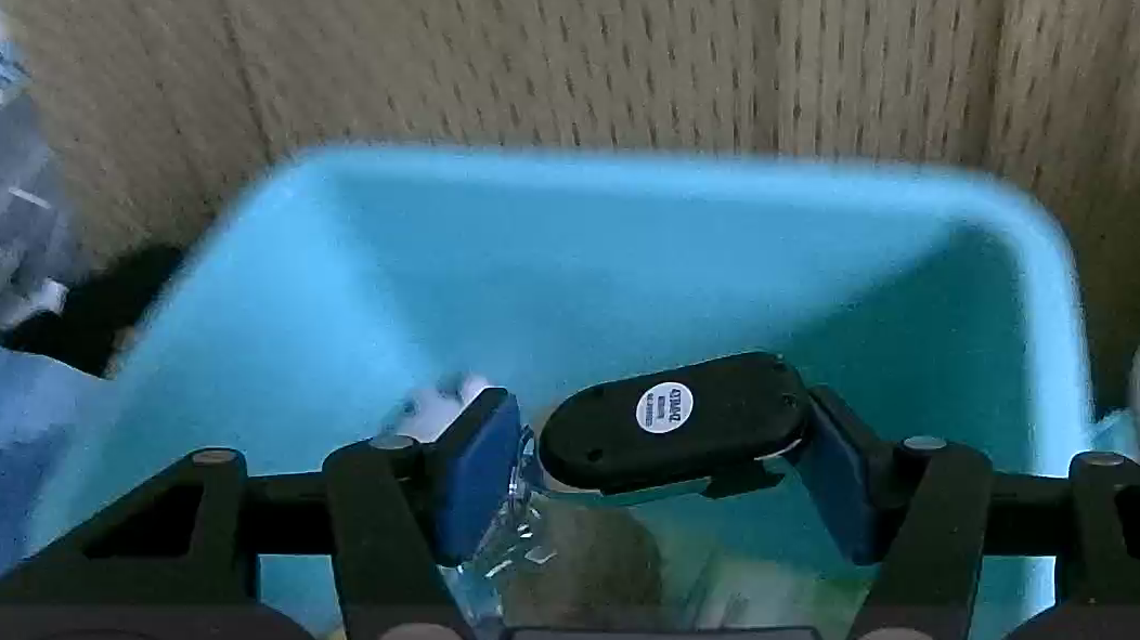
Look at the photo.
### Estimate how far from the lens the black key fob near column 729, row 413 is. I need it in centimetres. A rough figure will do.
13 cm

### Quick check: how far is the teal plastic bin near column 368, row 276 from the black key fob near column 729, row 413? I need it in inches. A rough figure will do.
8 in

